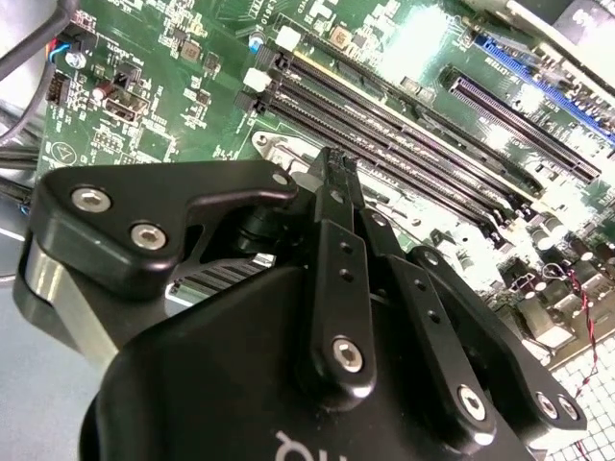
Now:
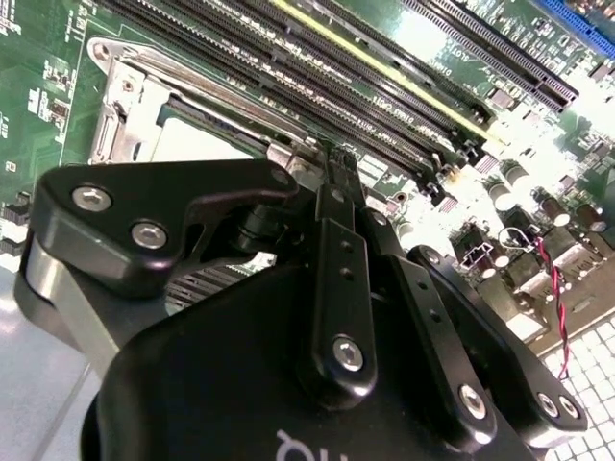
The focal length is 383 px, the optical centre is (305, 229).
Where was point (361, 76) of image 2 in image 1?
[446, 157]
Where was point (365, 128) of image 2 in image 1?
[445, 191]
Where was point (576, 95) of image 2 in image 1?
[599, 173]
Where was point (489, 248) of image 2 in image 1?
[532, 277]
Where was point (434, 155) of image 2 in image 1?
[495, 211]
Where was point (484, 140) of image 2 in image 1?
[532, 202]
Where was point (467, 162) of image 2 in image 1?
[520, 217]
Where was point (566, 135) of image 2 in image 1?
[590, 196]
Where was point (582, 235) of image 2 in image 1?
[600, 265]
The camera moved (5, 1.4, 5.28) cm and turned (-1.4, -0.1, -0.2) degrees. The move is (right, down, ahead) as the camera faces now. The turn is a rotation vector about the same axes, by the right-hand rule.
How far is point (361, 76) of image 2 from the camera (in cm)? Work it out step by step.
Match in image 1: (446, 157)
Lens distortion: small
Without the rotation = (446, 157) rotated by (1.4, 0.1, 0.2) degrees = (448, 148)
Parallax in x = 448 - 361 = 87 px
Pixels from centre = 448 - 305 = 143 px
Depth = (focal length * move right - pixels from centre * move ahead) / parallax = (383 * 5 - 143 * 5.28) / 87 = (1915 - 755.04) / 87 = 1159.96 / 87 = 13.3 cm
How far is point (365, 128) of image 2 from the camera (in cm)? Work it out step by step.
Match in image 1: (445, 191)
Lens distortion: small
Without the rotation = (445, 191) rotated by (1.4, 0.1, 0.2) degrees = (446, 182)
Parallax in x = 446 - 365 = 81 px
Pixels from centre = 446 - 305 = 141 px
Depth = (focal length * move right - pixels from centre * move ahead) / parallax = (383 * 5 - 141 * 5.28) / 81 = (1915 - 744.48) / 81 = 1170.52 / 81 = 14.5 cm
